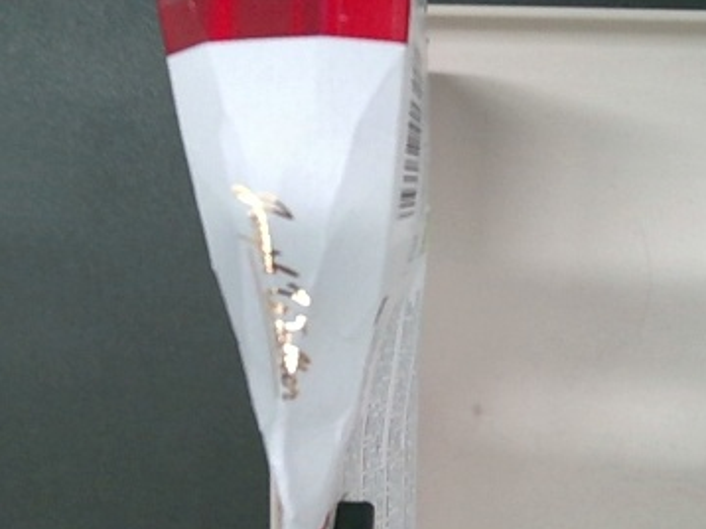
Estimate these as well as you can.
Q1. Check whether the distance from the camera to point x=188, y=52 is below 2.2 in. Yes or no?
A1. no

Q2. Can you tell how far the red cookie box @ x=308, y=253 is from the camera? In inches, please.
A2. 4.9 in

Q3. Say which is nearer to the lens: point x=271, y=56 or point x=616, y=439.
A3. point x=271, y=56

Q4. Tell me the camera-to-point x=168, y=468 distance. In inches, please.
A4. 10.6 in

